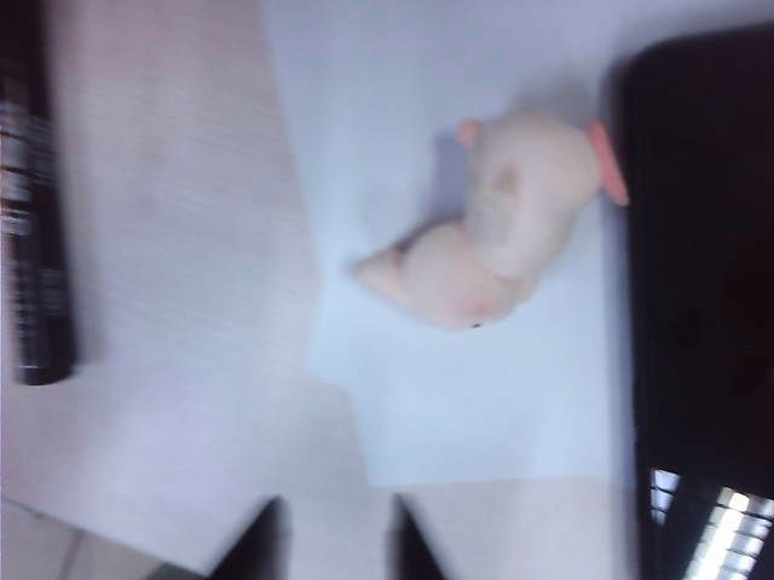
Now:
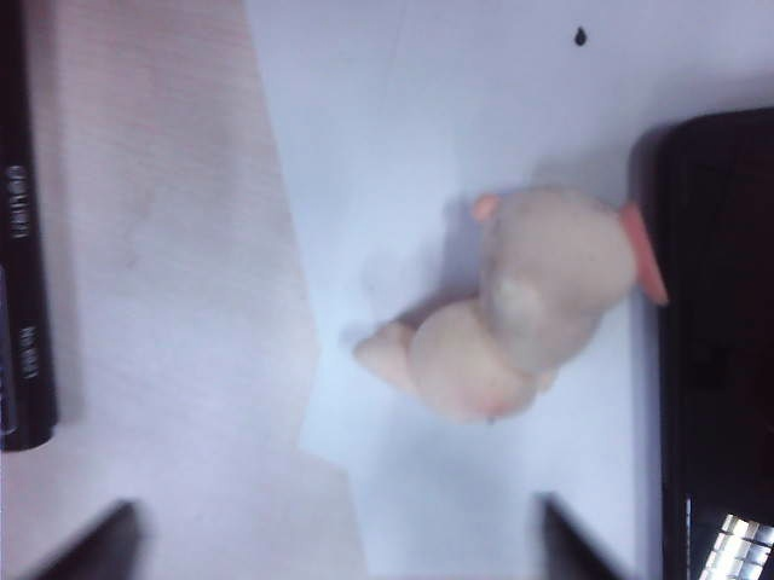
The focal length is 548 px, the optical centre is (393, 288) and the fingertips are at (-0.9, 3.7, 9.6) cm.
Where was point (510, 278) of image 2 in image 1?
[491, 188]
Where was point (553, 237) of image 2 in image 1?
[528, 149]
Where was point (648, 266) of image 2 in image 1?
[613, 172]
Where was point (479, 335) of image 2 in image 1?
[465, 246]
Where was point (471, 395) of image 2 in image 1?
[458, 300]
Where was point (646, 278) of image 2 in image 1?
[611, 182]
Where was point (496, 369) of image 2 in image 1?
[480, 275]
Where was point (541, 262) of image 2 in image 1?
[518, 172]
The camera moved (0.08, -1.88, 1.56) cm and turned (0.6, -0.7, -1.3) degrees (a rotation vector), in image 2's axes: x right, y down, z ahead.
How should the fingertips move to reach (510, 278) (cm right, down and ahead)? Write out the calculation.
Same point in image 1: (491, 188)
Lens distortion: small
With the camera's turn undone = (491, 188) rotated by (-0.6, 0.7, 1.3) degrees = (500, 196)
Disparity in y = 196 - 278 = -82 px
Pixels from centre = 196 - 288 = -92 px
Depth = (focal length · move down - pixels from centre · move ahead) / disparity = (548 · (-1.88) - (-92) · 1.56) / (-82) = (-1030.24 - (-143.52)) / (-82) = -886.72 / (-82) = 10.8 cm
Right of the camera = (x - centre x) · depth / focal length = (510 - 393) · 10.8 / 548 = 2.3 cm
Down from the camera = (y - centre y) · depth / focal length = (278 - 288) · 10.8 / 548 = -0.2 cm
From the fingertips = (right, down, depth) - fingertips = (2.3, -0.2, 10.8) - (-0.9, 3.7, 9.6) = (3.2, -3.9, 1.2) cm
Between the fingers? no
